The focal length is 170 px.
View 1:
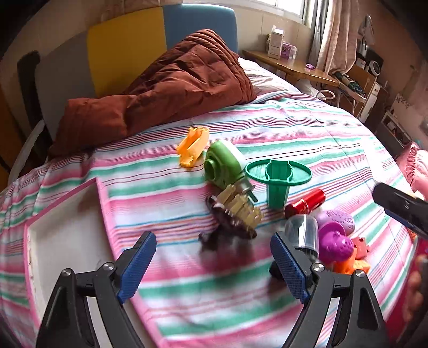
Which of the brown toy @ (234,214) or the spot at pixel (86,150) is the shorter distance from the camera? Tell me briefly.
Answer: The brown toy @ (234,214), it seems.
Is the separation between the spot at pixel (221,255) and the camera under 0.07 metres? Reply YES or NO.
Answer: NO.
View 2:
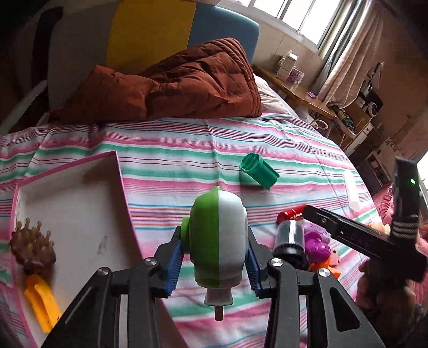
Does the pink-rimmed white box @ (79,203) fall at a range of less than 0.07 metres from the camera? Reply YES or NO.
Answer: NO.
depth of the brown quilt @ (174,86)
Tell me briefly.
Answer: Depth: 0.269 metres.
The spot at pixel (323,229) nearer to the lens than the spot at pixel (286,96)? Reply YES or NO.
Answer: YES.
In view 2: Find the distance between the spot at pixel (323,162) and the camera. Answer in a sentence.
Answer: I'd say 0.406 metres.
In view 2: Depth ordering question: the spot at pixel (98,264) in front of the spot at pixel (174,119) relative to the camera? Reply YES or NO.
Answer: YES.
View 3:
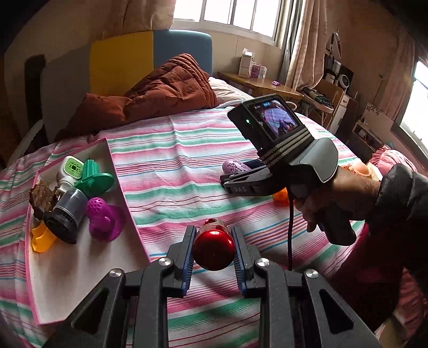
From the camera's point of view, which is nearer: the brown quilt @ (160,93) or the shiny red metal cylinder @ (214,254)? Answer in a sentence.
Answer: The shiny red metal cylinder is closest.
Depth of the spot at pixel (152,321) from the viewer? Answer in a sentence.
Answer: The depth is 0.039 metres.
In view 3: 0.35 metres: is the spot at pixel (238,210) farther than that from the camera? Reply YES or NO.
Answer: NO.
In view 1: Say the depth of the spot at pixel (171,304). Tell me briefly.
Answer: Looks like 0.132 metres.
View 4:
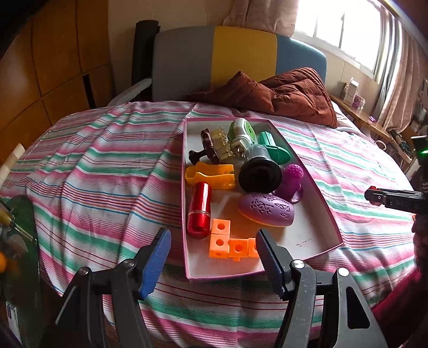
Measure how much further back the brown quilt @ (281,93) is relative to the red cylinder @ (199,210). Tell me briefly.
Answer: 0.264 metres, approximately.
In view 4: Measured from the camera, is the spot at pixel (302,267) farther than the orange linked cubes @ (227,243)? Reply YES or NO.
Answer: NO.
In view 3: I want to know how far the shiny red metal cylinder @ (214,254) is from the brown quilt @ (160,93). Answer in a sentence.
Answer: My estimate is 0.451 metres.
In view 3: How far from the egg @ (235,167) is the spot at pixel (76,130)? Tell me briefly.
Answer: Best guess: 0.429 metres.
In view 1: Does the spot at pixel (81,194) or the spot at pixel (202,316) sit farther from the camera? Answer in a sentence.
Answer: The spot at pixel (81,194), it's more distant.
